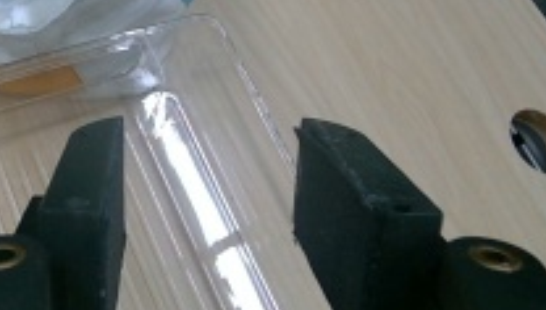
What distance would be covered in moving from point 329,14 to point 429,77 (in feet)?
0.268

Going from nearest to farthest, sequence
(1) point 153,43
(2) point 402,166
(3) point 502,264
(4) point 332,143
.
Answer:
1. (3) point 502,264
2. (4) point 332,143
3. (1) point 153,43
4. (2) point 402,166

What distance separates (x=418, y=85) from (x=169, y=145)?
0.186 meters

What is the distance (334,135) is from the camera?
0.329ft

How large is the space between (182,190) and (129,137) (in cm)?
4.2

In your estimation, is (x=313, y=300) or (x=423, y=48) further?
(x=423, y=48)

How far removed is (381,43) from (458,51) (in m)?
0.062

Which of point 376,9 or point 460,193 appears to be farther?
point 376,9

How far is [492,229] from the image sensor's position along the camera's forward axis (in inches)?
15.47

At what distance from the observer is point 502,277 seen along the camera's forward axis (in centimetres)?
7.4

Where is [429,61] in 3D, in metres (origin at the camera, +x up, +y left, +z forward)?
(0.066, -0.107, 0.427)

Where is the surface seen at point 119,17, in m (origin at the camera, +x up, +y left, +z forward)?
(0.063, 0.070, 0.250)

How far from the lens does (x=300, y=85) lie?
376 mm

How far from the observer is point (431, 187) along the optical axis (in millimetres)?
387

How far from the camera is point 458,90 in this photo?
42.7 cm

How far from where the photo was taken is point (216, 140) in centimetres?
33.8

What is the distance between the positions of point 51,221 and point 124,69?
0.796ft

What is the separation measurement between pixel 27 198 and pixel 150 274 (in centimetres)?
7.6

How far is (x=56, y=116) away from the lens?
30.3cm

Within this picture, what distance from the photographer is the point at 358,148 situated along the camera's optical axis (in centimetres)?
9.6

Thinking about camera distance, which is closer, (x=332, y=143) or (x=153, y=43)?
(x=332, y=143)

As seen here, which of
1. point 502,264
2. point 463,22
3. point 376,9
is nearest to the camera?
point 502,264

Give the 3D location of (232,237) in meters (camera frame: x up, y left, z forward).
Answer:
(-0.046, 0.024, 0.320)
